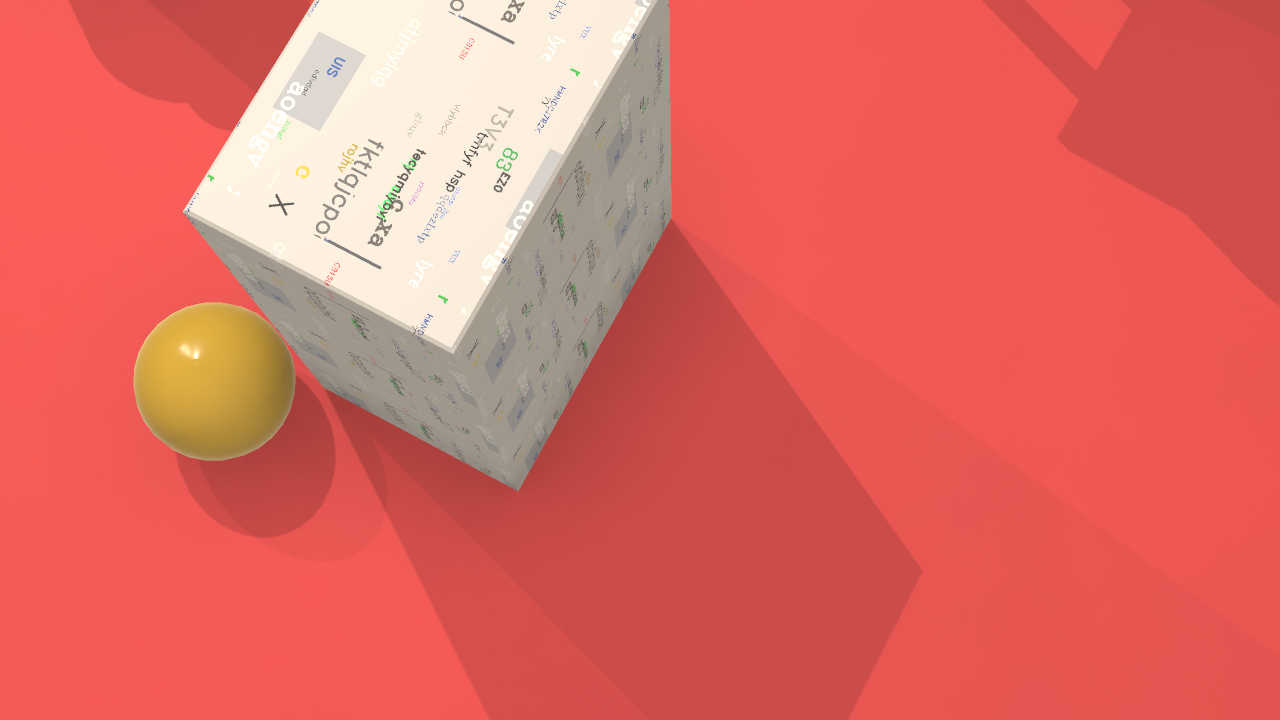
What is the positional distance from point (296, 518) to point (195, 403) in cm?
5.1

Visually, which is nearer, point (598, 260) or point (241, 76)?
point (598, 260)

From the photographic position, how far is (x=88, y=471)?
0.53 meters

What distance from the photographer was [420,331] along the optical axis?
1.226 feet

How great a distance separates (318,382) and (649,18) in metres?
0.19

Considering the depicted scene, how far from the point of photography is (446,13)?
0.39 m

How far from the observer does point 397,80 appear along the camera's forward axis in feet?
1.27

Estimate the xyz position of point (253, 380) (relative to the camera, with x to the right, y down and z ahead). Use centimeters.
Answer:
(-10.1, 0.5, 49.6)

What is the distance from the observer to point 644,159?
0.46 metres

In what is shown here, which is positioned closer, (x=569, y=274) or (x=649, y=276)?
(x=569, y=274)

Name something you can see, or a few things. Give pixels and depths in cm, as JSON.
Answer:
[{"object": "ball", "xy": [214, 381], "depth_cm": 49.1}]

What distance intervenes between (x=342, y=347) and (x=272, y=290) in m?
0.03

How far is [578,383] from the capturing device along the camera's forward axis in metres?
0.53

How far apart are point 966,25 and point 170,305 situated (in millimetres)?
245

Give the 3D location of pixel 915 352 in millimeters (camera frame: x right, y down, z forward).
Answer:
(77, -2, 533)

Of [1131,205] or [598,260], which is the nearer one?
[598,260]

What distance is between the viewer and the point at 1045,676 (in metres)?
0.51

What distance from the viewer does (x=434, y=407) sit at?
0.46 m
